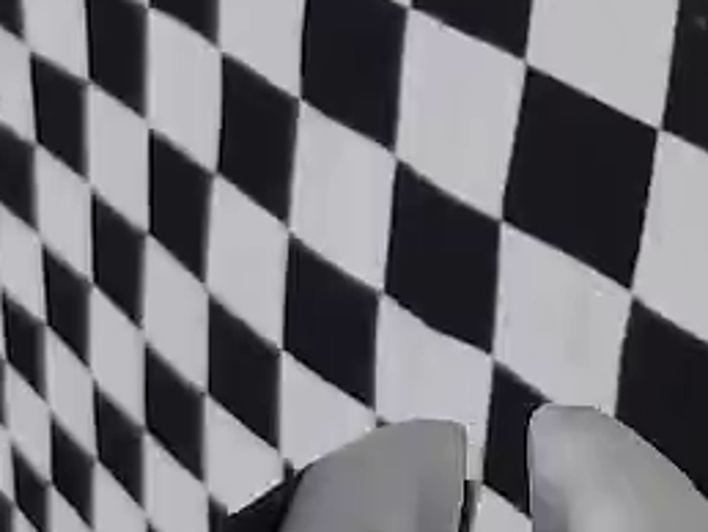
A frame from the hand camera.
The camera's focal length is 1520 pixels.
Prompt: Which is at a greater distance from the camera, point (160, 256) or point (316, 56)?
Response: Point (160, 256).

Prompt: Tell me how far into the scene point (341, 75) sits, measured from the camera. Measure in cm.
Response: About 19.8 centimeters.

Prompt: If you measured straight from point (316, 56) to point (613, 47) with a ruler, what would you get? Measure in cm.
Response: About 5.4 centimeters.

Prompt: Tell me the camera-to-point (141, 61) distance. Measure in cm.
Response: About 24.1 centimeters.

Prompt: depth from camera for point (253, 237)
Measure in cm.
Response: About 22.6 centimeters.

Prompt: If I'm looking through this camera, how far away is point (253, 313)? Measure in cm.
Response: About 23.1 centimeters.

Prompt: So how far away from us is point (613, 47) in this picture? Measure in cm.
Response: About 16.0 centimeters.

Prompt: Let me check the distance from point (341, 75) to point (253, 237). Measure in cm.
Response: About 3.7 centimeters.

